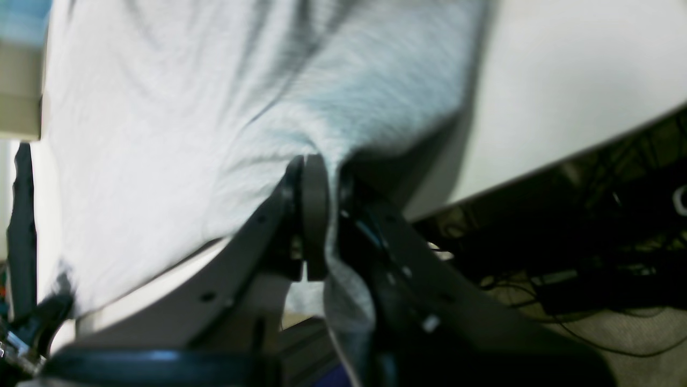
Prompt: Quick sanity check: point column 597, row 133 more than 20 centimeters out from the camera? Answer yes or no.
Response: no

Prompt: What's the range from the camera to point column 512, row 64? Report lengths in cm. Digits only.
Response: 11.4

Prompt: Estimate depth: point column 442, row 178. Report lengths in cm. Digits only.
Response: 12.3

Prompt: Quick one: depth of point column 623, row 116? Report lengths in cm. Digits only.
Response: 9.5

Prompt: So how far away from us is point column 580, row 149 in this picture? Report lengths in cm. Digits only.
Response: 10.1

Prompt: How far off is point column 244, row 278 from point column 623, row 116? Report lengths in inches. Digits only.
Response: 4.9

